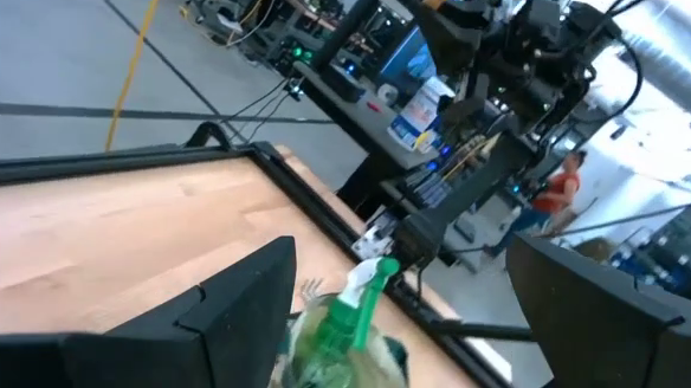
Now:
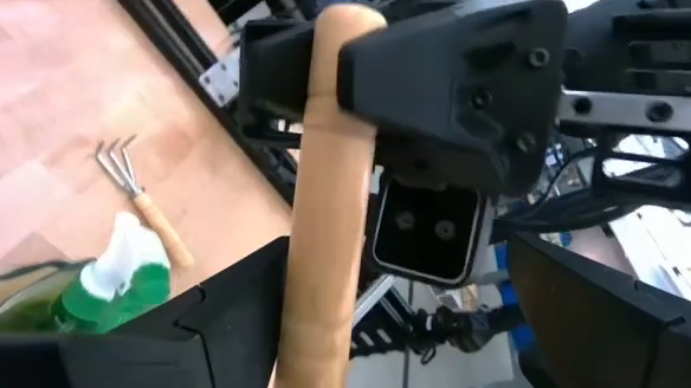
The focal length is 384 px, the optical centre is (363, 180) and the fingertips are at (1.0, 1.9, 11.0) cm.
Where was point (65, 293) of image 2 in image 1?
[332, 311]
